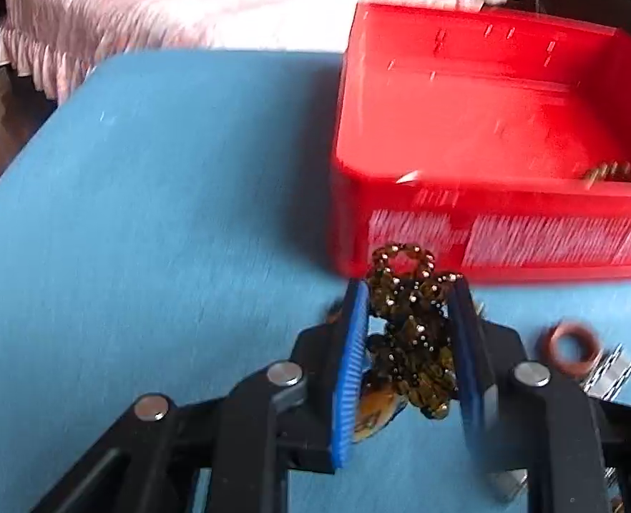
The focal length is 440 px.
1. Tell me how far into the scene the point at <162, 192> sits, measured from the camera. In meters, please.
0.260 m.
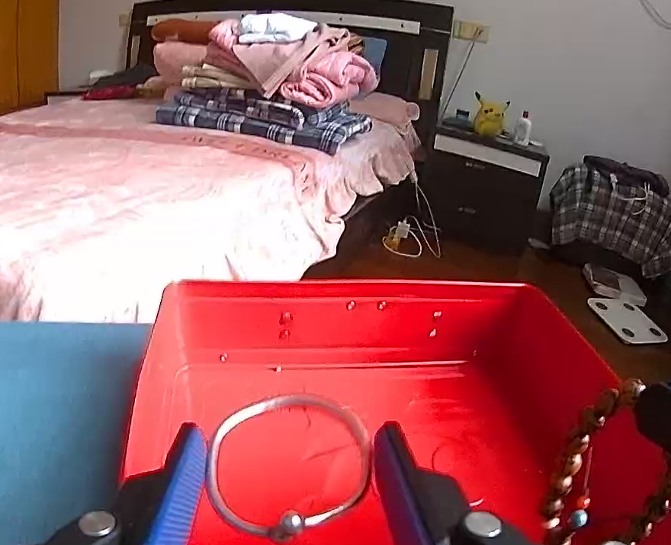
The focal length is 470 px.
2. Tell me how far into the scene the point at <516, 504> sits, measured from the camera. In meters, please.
0.224 m.
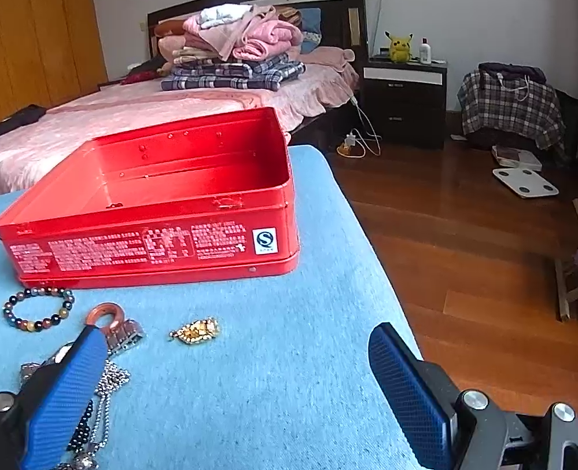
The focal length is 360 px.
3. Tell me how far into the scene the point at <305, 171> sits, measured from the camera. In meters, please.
0.421 m.
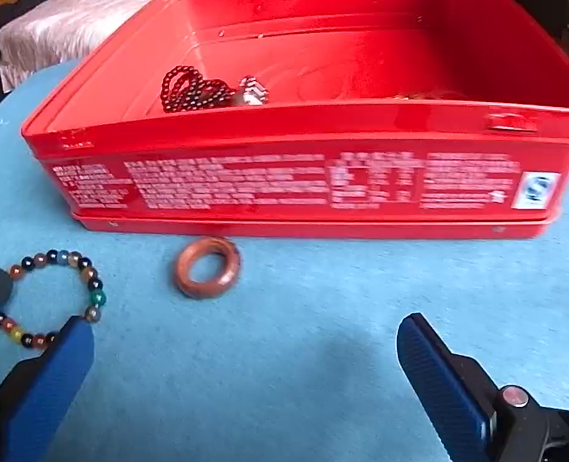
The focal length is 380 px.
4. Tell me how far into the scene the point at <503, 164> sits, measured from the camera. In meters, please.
0.117 m.
